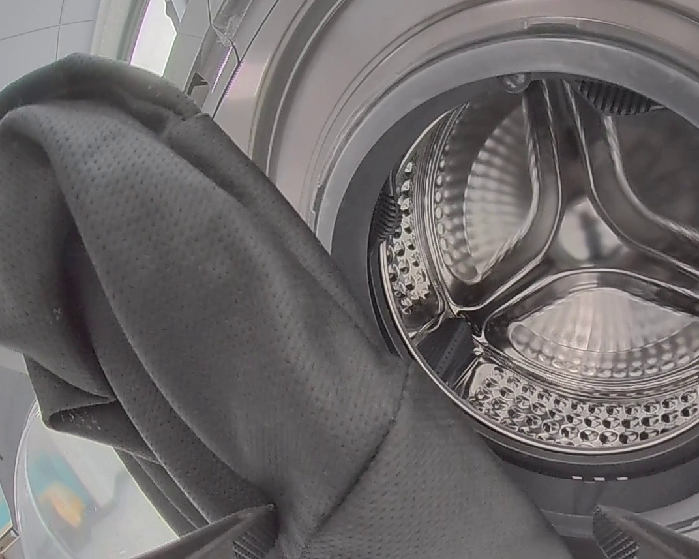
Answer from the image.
depth to the point at column 524, row 49 ... 4.4 in.
depth order the point at column 500, row 253 vs the point at column 257, row 141 - farther ... The point at column 500, row 253.
the point at column 322, row 129 distance from lens ... 8.3 in.
deeper object, the point at column 694, row 450 vs the point at column 685, row 266 ... The point at column 685, row 266.
the point at column 437, row 312 depth ... 21.7 in.
